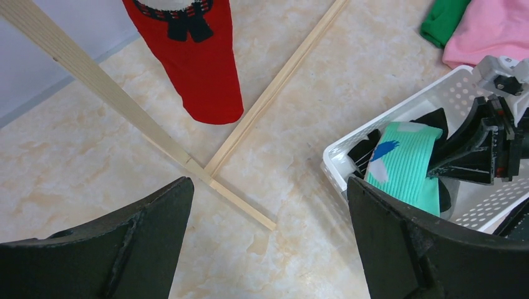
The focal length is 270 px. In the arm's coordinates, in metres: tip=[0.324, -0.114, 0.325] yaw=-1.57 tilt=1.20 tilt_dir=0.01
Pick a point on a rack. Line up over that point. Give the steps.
Rack: at (94, 87)
Going straight down, the gripper lands at: (273, 222)
Gap right in the picture ~ -0.093 m
Gap up in the picture ~ 0.048 m
Picture right, in the arm's axes = (cos(yaw), sin(yaw)) = (cos(-1.57), sin(-1.57)) = (0.001, -1.000)
Picture up, in the arm's axes = (-sin(yaw), cos(yaw)) = (1.000, 0.001)
Move = gap right * picture right + gap up * picture up = -0.093 * (0.001, -1.000) + 0.048 * (1.000, 0.001) = (0.048, 0.093) m
Target = tip + move = (0.324, -0.114) + (0.048, 0.093) = (0.372, -0.021) m
Length of the move = sqrt(0.048**2 + 0.093**2) = 0.105 m
Lined up before moving (within 0.02 m)? 0.105 >= 0.02, so no
